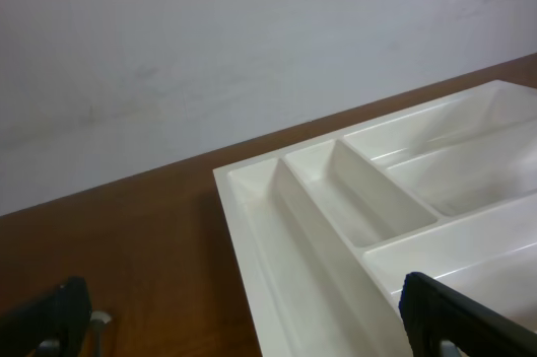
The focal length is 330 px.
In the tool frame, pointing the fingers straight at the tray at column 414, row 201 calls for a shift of 15.3 centimeters right and 8.2 centimeters down.
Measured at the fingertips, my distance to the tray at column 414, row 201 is 25.8 centimeters.
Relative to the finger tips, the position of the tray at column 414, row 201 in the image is higher.
